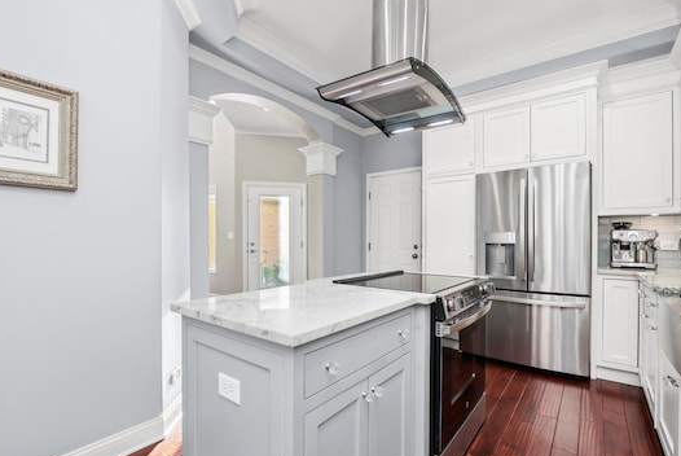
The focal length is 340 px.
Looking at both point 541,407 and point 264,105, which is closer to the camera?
point 541,407

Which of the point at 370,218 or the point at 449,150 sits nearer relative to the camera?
the point at 449,150

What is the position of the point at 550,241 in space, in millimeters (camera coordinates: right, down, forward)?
(1814, 121, 2856)

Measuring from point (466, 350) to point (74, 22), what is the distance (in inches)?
102

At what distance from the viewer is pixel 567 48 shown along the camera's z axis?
9.97 ft

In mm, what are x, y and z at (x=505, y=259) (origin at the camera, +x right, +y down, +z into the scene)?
(1540, 299, 3102)

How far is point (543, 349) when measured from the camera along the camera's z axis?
2870mm

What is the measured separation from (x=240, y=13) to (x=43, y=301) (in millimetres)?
2345

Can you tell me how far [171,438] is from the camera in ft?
6.73

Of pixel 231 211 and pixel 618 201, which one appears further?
pixel 231 211

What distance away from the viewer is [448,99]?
193 centimetres

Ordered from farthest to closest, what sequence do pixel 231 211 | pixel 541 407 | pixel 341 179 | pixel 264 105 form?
pixel 231 211
pixel 341 179
pixel 264 105
pixel 541 407

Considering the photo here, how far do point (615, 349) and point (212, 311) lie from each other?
10.4 feet

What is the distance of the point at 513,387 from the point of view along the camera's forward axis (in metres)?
2.64

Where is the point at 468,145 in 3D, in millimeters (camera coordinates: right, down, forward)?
(1305, -828, 3468)

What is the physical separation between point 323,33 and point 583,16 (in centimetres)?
214

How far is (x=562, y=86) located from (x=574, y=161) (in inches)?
26.1

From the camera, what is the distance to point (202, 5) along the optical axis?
97.7 inches

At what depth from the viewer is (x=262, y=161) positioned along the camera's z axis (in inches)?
255

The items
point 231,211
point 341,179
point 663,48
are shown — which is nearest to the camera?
point 663,48

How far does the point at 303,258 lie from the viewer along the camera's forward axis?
632cm

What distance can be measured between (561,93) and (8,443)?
4.22 meters

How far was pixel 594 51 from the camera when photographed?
2942 millimetres
